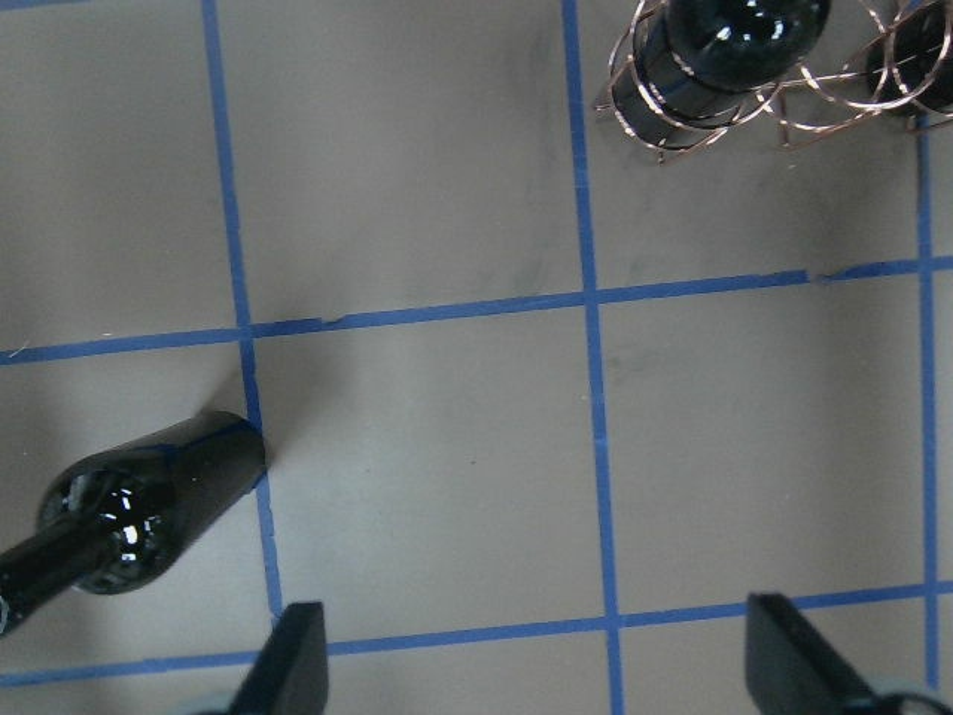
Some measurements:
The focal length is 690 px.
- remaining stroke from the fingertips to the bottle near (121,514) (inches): 6.6
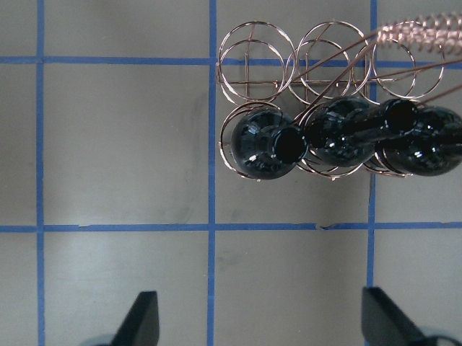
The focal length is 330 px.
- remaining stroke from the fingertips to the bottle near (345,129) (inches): 6.1
